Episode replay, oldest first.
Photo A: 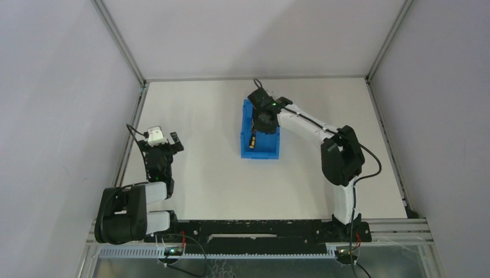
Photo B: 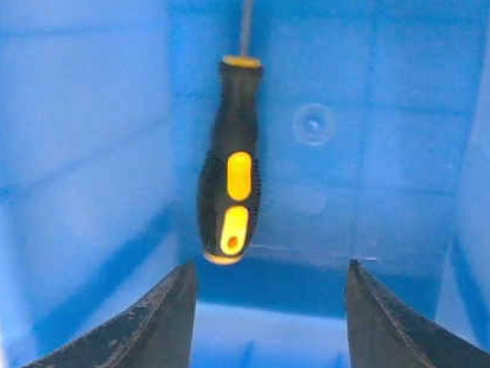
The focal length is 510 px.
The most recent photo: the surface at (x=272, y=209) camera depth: 23.2 centimeters
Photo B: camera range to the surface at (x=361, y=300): 11.8 centimeters
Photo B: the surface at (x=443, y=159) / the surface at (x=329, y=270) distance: 7.2 centimeters
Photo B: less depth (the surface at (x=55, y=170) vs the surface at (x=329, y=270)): the surface at (x=55, y=170)
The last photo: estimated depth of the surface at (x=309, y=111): 21.4 centimeters
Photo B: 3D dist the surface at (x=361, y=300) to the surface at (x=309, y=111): 11.2 centimeters
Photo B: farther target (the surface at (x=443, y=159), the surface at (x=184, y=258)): the surface at (x=184, y=258)
